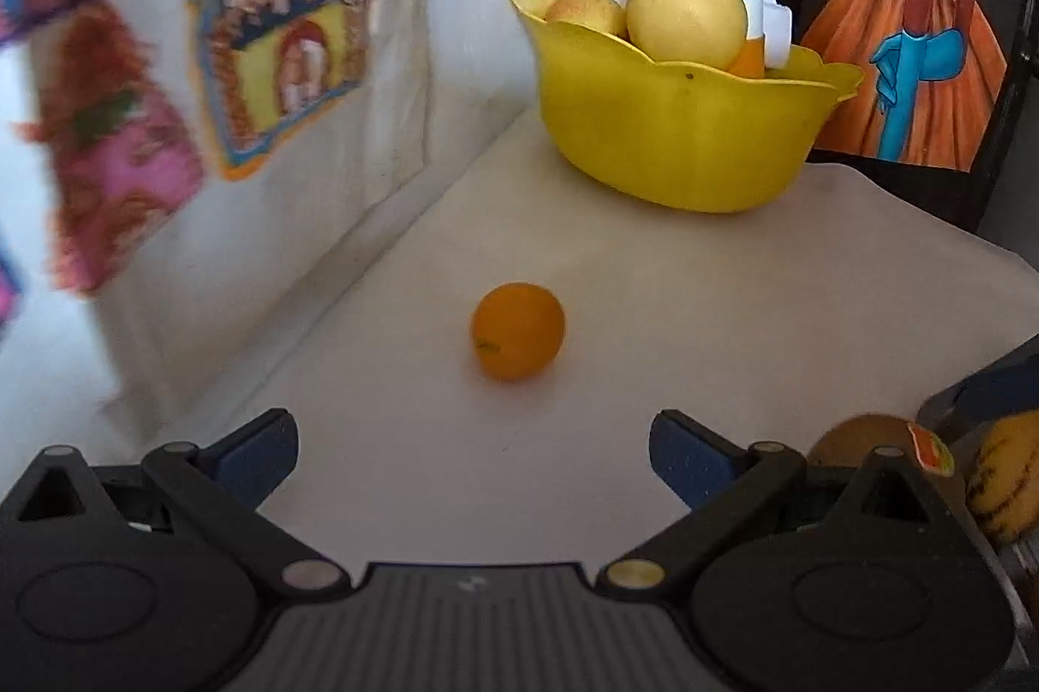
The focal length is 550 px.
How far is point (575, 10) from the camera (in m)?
0.261
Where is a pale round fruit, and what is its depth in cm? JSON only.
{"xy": [686, 13], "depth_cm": 19.5}
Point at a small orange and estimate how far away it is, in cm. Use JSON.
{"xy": [518, 331], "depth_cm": 18.4}
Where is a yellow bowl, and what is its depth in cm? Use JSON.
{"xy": [677, 129], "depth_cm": 24.2}
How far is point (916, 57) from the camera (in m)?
0.578
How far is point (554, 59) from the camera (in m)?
0.268
